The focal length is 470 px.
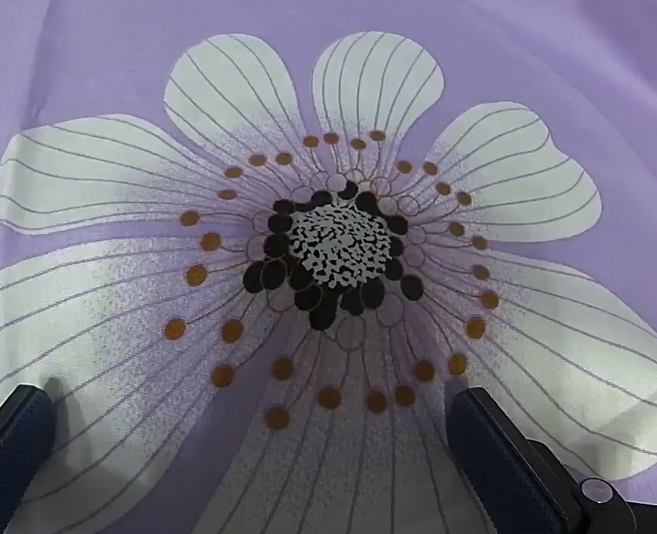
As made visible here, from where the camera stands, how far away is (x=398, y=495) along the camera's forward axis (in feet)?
0.402

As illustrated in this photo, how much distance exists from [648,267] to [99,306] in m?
0.251

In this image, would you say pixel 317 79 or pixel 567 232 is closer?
pixel 567 232

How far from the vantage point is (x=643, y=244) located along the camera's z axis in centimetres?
21.3

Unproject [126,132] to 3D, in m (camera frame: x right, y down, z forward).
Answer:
(-0.085, -0.058, 0.181)

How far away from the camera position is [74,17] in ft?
0.768

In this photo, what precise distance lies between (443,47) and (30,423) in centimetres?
31.2

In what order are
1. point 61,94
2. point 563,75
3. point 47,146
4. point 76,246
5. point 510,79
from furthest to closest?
point 563,75, point 510,79, point 61,94, point 47,146, point 76,246

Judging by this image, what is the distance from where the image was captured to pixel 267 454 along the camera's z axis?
0.402 feet

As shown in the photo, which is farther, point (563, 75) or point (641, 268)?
point (563, 75)

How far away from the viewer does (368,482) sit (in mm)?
123

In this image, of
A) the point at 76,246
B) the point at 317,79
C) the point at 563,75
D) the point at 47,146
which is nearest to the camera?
the point at 76,246

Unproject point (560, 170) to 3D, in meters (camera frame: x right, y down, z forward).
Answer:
(0.129, -0.051, 0.231)

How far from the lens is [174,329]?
0.447 ft

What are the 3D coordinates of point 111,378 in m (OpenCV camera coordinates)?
(-0.062, 0.033, 0.123)

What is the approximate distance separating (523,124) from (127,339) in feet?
0.778

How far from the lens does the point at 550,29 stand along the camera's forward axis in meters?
0.339

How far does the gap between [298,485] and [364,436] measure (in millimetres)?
24

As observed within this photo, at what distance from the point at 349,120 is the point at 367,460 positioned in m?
0.152

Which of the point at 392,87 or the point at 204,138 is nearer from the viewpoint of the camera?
the point at 204,138

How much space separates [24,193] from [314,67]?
0.535 feet

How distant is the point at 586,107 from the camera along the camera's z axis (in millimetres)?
290

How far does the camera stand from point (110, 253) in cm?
14.5
